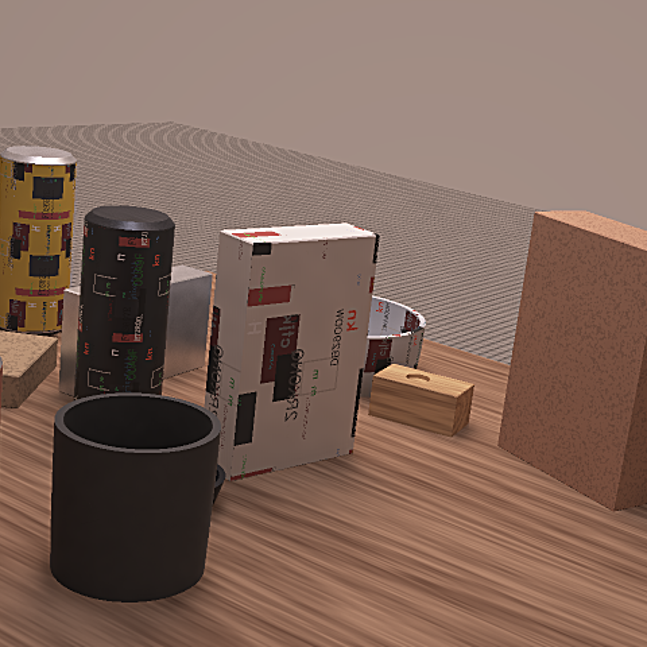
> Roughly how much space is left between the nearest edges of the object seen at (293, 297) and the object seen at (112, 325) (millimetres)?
51 mm
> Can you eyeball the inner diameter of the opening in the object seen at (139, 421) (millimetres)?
69 mm
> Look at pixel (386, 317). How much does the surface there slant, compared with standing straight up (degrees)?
2 degrees
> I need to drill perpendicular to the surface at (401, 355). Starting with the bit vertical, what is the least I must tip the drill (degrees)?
87 degrees
